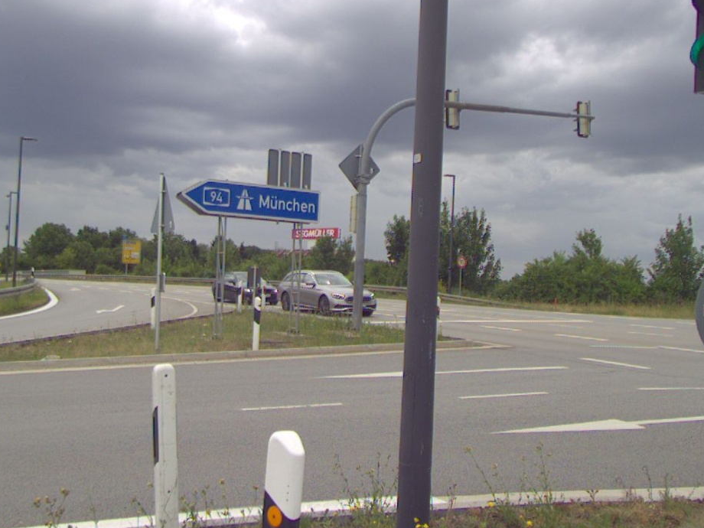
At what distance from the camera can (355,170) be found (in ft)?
62.6

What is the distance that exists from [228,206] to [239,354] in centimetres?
506

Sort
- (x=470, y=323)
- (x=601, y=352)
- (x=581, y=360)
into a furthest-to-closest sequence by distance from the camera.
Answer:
(x=470, y=323)
(x=601, y=352)
(x=581, y=360)

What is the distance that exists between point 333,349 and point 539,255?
3307 centimetres

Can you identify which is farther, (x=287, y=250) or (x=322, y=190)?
(x=287, y=250)

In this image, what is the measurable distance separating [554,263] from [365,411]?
125 ft

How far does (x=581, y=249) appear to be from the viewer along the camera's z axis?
150ft

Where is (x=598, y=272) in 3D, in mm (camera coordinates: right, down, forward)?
(14216, 511, 45657)

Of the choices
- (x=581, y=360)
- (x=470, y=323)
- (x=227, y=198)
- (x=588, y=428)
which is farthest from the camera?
(x=470, y=323)

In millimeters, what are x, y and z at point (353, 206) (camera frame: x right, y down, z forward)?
(21, -1370, 18659)

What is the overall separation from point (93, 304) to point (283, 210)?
1147 cm

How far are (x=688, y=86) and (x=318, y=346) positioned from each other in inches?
417

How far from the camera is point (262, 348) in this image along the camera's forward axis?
13695 millimetres

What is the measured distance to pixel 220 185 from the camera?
1697 cm

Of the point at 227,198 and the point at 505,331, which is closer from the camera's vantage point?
the point at 227,198

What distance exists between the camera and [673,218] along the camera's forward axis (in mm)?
44197

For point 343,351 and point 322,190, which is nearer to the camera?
point 343,351

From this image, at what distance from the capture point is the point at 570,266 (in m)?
44.0

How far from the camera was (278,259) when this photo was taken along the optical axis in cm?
6919

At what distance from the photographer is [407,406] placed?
8532mm

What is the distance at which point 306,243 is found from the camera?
219ft

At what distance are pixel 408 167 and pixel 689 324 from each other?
8.15 feet

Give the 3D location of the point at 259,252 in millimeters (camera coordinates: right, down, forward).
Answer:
(-9242, -1142, 74566)
